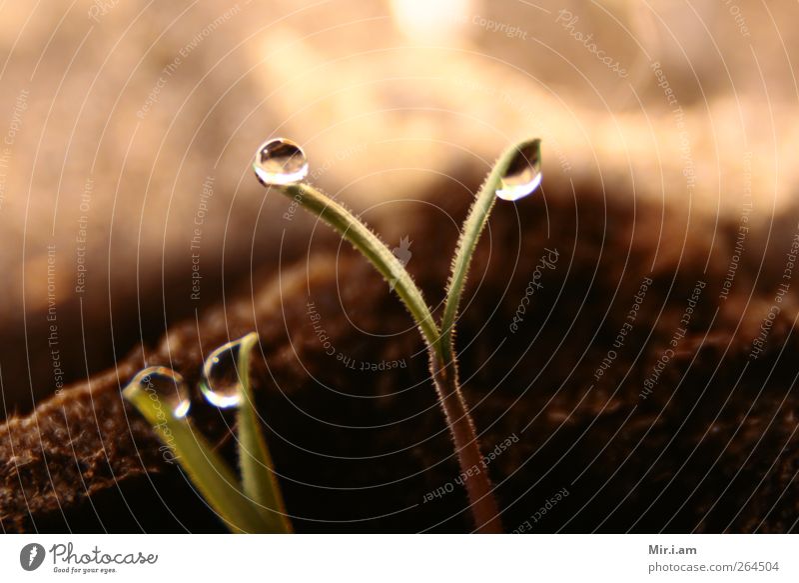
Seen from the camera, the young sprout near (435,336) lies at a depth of 4.2 cm.
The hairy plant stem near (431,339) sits 4.2 cm from the camera.
